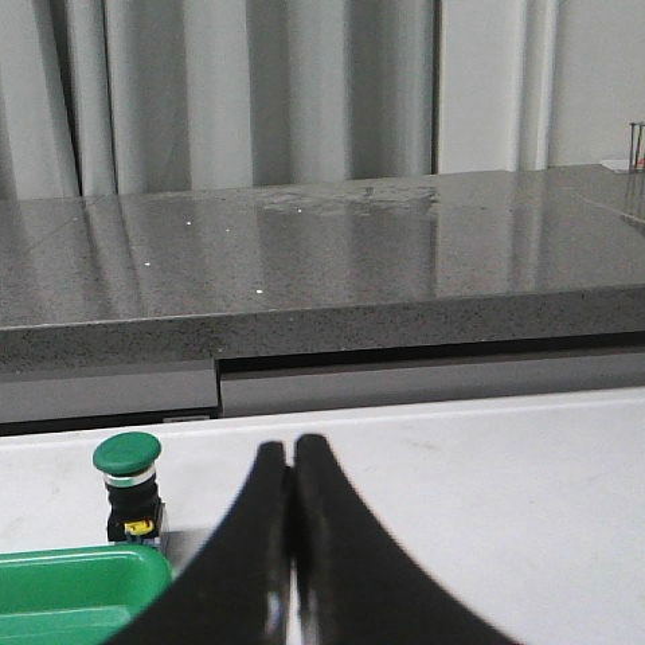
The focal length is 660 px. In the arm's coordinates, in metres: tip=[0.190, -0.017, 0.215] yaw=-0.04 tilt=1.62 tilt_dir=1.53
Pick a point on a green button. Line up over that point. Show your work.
Green button: at (128, 487)
Where the gripper would land: below the picture
Offset right in the picture ≈ -0.105 m
Offset up in the picture ≈ 0.225 m
Picture right, in the arm's axes = (cos(yaw), sin(yaw)) = (cos(-0.04), sin(-0.04)) = (0.999, -0.040)
Picture up, in the arm's axes = (-sin(yaw), cos(yaw)) = (0.040, 0.999)
Move = offset right * picture right + offset up * picture up = -0.105 * (0.999, -0.040) + 0.225 * (0.040, 0.999) = (-0.096, 0.229) m
New position = tip + move = (0.190, -0.017) + (-0.096, 0.229) = (0.094, 0.212) m
Length of the move = sqrt((-0.096)^2 + 0.229^2) = 0.248 m
Lined up to begin with (within 0.02 m)? 0.248 >= 0.02, so no
